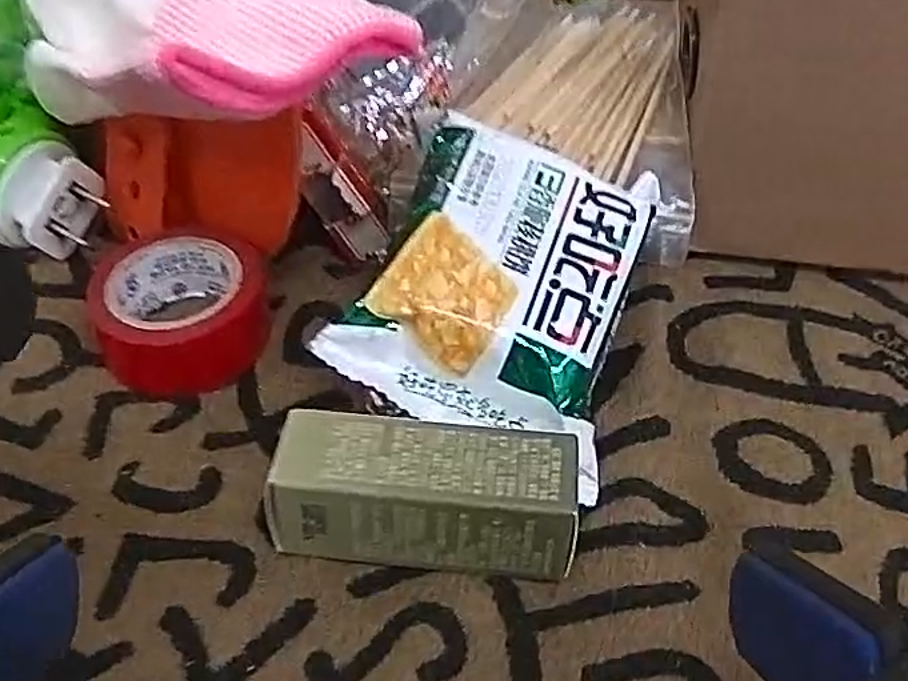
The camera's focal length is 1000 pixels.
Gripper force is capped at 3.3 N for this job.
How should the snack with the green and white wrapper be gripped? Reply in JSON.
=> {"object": "green and white snack packet", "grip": "gentle", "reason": "the contents could be crushed"}
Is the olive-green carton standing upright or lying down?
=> Lying on its side
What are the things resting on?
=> They are resting on a brown fabric surface with black letters on it.
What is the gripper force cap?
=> 3.3 N
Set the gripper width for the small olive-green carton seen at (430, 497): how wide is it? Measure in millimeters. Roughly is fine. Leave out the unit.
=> 29
